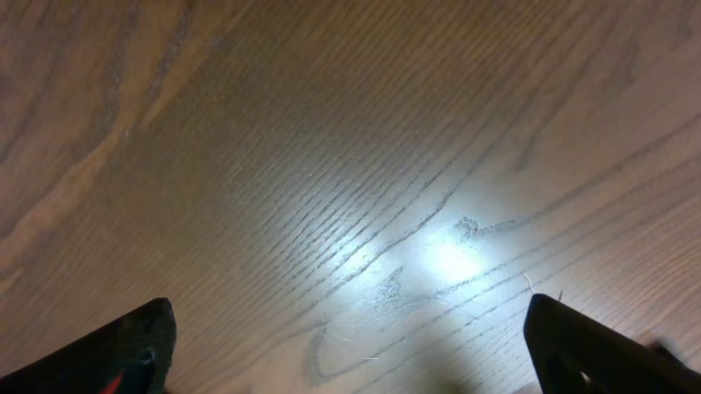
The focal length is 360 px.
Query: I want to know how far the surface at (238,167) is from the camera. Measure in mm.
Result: Around 221 millimeters.
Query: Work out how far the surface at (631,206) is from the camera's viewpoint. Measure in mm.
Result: The camera is 237 millimeters from the surface at (631,206).
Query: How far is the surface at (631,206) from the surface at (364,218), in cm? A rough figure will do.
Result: Looks like 18 centimeters.
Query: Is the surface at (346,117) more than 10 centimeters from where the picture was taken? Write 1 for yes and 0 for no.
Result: 1
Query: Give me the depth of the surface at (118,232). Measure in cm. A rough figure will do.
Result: It's 24 centimeters away.
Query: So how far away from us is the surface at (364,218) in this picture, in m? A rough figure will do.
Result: Roughly 0.24 meters from the viewpoint.
